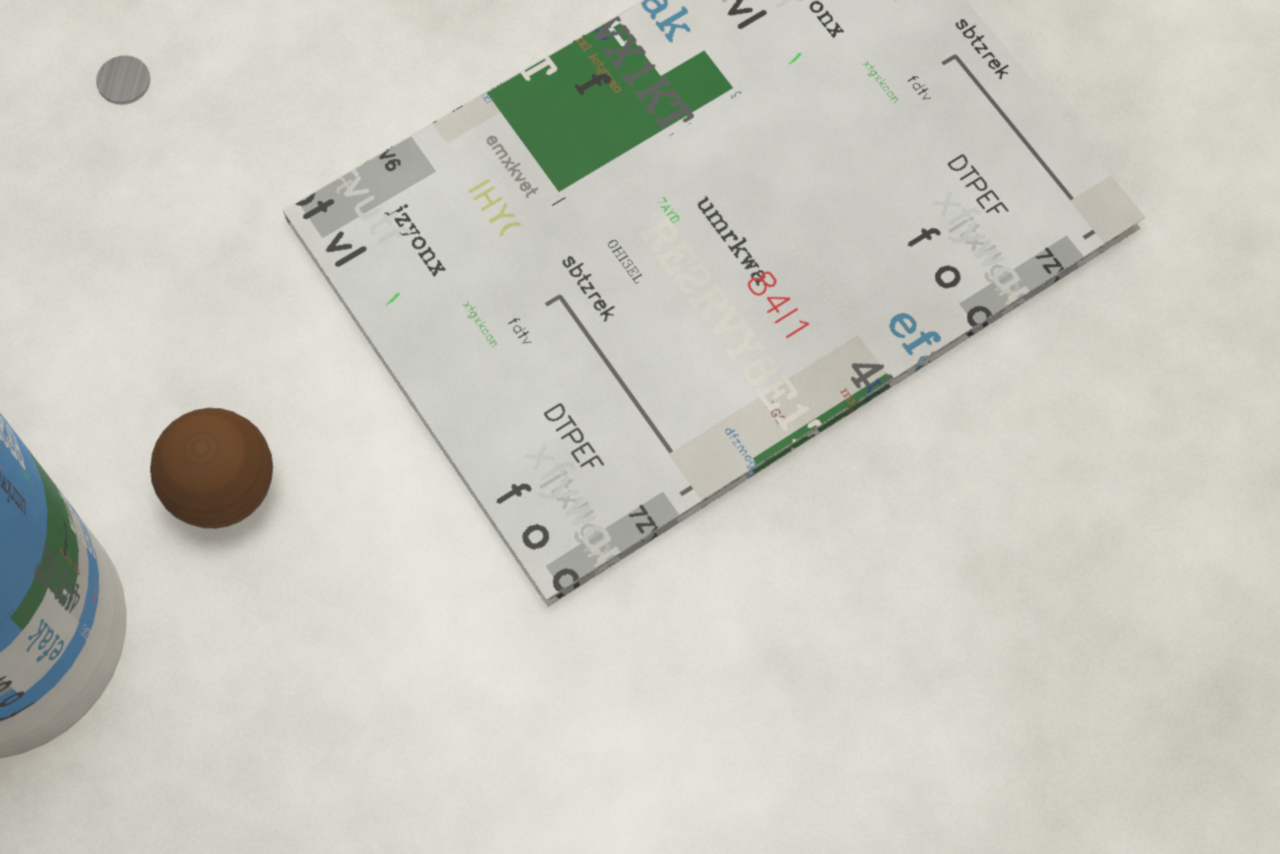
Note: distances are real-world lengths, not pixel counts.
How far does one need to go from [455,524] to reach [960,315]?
18.6cm

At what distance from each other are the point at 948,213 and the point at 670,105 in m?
0.11

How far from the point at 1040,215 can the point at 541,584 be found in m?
0.22

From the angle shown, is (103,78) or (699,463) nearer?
(699,463)

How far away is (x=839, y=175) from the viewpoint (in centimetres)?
77.9

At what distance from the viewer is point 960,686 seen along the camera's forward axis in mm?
726

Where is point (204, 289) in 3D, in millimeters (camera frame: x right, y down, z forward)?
(-152, -48, 775)

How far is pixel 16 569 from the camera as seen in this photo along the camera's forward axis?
61.4cm

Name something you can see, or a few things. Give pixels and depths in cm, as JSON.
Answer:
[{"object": "ball", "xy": [211, 468], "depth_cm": 71.1}]

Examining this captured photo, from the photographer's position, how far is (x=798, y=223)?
0.77 meters

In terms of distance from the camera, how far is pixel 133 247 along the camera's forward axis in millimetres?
781

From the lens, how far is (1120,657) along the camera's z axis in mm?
729

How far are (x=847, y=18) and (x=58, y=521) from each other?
337mm

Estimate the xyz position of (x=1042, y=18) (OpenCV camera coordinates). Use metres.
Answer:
(0.147, -0.149, 0.812)

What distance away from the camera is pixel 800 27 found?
800 millimetres

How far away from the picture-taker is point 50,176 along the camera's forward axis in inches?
31.11

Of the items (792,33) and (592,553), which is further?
(792,33)

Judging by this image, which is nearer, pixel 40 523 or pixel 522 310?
pixel 40 523
